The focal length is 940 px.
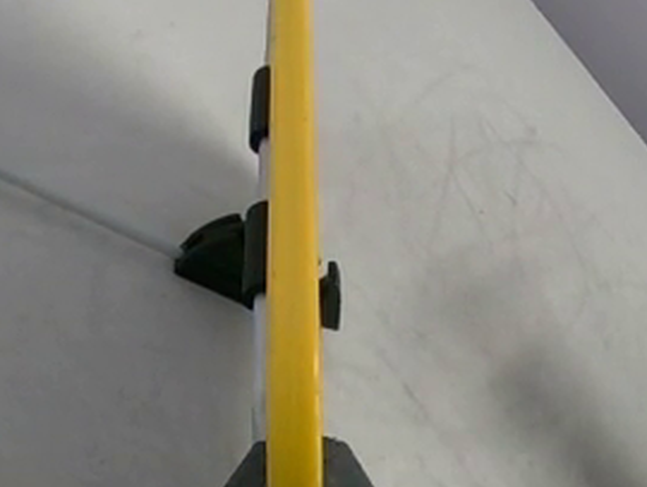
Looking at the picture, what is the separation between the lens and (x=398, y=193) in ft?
1.734

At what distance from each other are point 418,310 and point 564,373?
0.108 m

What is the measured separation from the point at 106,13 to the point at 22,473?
253mm

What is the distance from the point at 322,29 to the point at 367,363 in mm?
250

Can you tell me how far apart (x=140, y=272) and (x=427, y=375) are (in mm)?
150

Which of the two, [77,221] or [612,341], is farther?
[612,341]

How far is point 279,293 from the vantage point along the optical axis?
0.351 ft

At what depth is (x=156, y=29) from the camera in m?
0.479

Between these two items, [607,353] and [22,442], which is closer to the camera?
[22,442]

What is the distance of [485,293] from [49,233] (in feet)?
0.844

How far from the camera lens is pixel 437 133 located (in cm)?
60.3

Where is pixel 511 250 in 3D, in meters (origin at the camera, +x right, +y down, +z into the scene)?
(0.112, 0.005, 0.568)

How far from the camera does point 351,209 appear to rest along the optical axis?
0.489 meters

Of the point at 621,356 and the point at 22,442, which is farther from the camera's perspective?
the point at 621,356

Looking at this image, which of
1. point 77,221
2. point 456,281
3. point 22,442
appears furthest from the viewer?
point 456,281

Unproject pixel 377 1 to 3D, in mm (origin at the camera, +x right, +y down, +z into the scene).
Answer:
(37, -164, 668)

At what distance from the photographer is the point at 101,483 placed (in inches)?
11.74

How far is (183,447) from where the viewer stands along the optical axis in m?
0.328

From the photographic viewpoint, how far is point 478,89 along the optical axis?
2.253 feet

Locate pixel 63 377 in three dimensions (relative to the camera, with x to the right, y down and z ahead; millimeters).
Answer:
(-88, 46, 315)

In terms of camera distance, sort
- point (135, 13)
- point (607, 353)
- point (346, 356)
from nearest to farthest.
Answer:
point (346, 356)
point (135, 13)
point (607, 353)

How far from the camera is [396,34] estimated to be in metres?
0.655

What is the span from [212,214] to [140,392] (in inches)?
4.28
